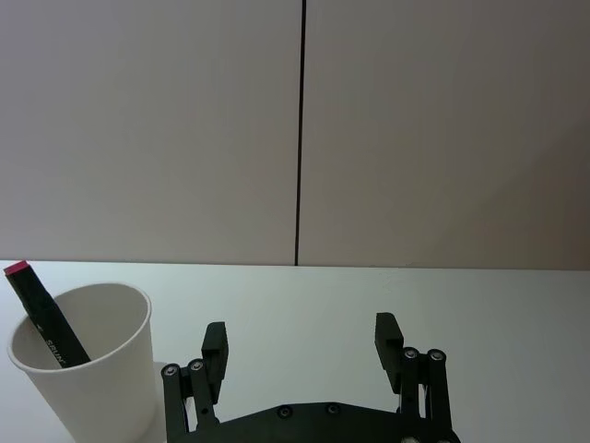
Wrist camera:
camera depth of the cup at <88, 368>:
22.5cm
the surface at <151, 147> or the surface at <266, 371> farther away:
the surface at <151, 147>
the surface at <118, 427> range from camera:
27.0cm
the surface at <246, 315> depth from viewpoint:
42.7cm
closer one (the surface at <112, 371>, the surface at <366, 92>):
the surface at <112, 371>
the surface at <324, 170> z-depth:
44.8cm
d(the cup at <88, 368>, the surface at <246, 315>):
21.5cm
